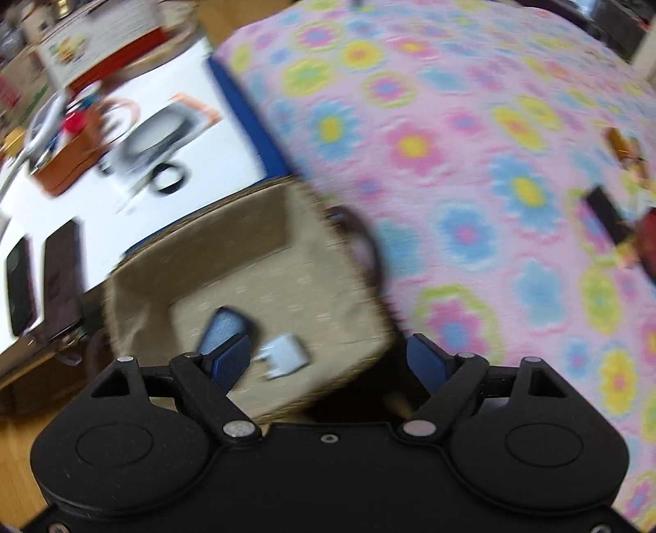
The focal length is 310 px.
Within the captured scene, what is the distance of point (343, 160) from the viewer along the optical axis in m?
0.265

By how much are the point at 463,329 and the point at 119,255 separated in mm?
364

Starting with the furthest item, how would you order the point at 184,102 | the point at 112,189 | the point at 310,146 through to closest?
the point at 184,102, the point at 112,189, the point at 310,146

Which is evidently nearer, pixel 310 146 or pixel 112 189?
pixel 310 146

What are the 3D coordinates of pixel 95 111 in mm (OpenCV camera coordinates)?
(-413, -273, 361)

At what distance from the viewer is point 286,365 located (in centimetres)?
28.6

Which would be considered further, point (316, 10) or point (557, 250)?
point (316, 10)

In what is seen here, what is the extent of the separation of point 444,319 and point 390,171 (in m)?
0.126

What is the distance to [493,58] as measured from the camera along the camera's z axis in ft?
0.939

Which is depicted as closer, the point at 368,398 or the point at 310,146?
the point at 368,398

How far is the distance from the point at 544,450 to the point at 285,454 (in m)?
0.055

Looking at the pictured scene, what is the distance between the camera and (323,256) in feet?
0.954

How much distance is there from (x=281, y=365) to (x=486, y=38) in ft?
1.838

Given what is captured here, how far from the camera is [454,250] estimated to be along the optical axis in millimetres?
216

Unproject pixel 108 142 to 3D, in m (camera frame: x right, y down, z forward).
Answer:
(-0.366, -0.204, 0.370)

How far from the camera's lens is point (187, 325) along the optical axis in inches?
12.66

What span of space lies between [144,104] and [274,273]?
39.8 cm

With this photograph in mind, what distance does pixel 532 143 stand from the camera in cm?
22.5

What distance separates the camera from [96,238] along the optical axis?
1.011 ft

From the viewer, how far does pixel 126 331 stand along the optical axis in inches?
9.70

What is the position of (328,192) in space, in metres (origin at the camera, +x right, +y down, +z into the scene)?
(-0.003, -0.073, 0.290)

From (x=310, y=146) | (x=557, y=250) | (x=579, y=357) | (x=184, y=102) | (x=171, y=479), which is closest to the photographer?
(x=171, y=479)

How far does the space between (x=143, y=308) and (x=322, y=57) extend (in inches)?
13.78
